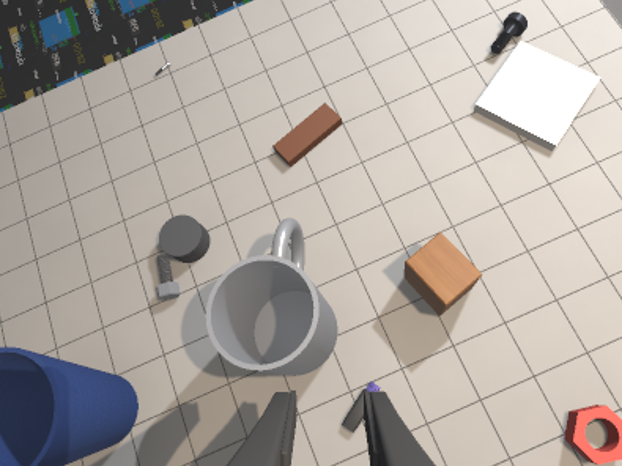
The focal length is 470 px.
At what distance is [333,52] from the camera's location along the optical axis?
43.2cm

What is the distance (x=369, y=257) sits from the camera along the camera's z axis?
0.365 meters

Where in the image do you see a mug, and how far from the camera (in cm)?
(273,310), 36.0 cm

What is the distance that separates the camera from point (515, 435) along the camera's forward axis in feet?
1.008

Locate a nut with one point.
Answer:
(613,429)

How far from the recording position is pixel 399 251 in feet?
1.189

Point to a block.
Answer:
(440,273)

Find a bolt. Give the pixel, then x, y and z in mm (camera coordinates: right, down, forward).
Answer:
(166, 279), at (-112, 37, 375)

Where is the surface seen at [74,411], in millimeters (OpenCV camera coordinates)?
(-135, 103, 273)

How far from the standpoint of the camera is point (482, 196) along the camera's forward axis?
36.5 cm

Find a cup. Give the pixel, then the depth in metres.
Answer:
[16,417], 0.316 metres

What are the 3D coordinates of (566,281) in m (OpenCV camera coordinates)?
(0.187, 0.035, 0.334)

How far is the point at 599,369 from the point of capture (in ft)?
1.022

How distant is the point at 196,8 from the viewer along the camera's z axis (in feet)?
4.201

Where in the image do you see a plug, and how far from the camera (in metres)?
[356,410], 0.324 metres

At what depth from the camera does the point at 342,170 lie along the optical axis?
393 millimetres
